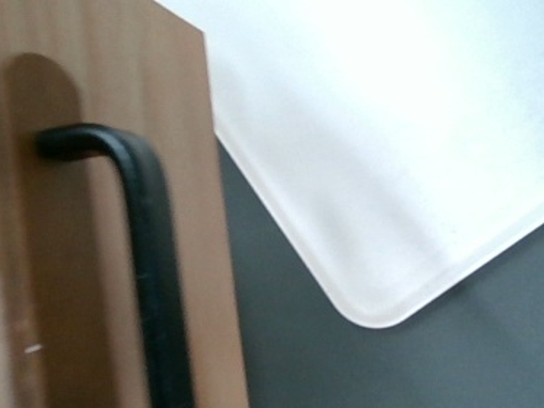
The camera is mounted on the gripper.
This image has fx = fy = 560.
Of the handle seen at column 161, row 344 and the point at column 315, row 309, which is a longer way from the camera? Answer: The point at column 315, row 309.
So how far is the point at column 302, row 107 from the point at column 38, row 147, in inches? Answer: 10.2 inches.
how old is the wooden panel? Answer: can't tell from the photo
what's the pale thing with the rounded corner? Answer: It's a flat white sheet or panel with a thin raised-looking edge, can't say exactly what.
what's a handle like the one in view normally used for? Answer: It's for gripping to pull something open or closed.
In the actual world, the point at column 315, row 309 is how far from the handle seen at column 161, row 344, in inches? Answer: 10.1 inches.
